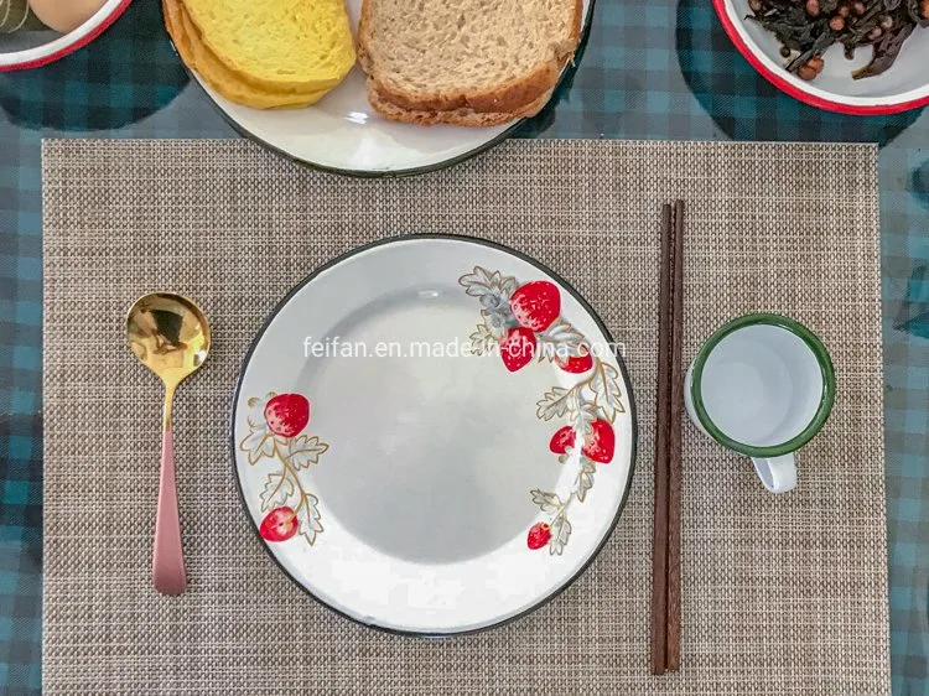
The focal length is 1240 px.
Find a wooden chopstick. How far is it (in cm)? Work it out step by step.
Pixel: (667, 450)
Edges: (663, 673), (678, 201)
Size in pixels = sqrt((678 - 663)^2 + (673 - 201)^2) = 472 px
Physical size ≈ 25.2 cm
Depth = focal length * physical size / size in pixels = 1240 * 25.2 / 472 = 66.2 cm
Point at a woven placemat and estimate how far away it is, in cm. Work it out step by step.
Pixel: (575, 227)
Edges: (48, 413), (878, 425)
Size in pixels = sqrt((878 - 48)^2 + (425 - 413)^2) = 830 px
Physical size ≈ 44.9 cm
Depth = focal length * physical size / size in pixels = 1240 * 44.9 / 830 = 67.1 cm
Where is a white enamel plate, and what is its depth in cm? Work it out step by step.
Pixel: (432, 436)
Edges: (232, 429), (633, 436)
Size in pixels = sqrt((633 - 232)^2 + (436 - 429)^2) = 401 px
Physical size ≈ 21.3 cm
Depth = focal length * physical size / size in pixels = 1240 * 21.3 / 401 = 65.9 cm
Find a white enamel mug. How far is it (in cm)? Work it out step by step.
Pixel: (762, 391)
Edges: (748, 315), (779, 492)
Size in pixels = sqrt((779 - 748)^2 + (492 - 315)^2) = 180 px
Physical size ≈ 9.3 cm
Depth = focal length * physical size / size in pixels = 1240 * 9.3 / 180 = 64.1 cm
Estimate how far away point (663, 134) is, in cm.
68.3
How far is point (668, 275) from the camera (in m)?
0.668
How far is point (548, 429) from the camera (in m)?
0.665
